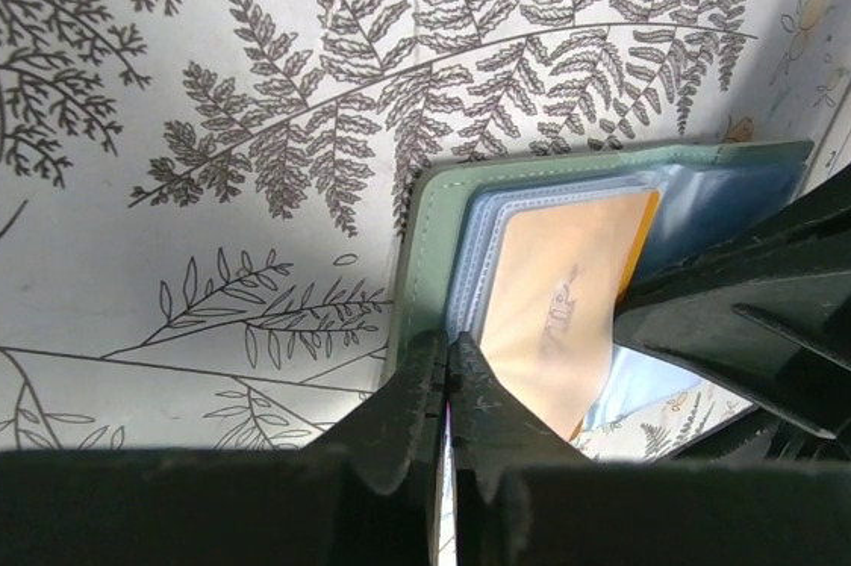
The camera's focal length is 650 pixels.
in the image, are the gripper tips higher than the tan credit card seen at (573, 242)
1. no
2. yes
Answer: 1
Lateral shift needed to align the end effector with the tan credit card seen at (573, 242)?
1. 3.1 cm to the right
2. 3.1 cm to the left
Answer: 1
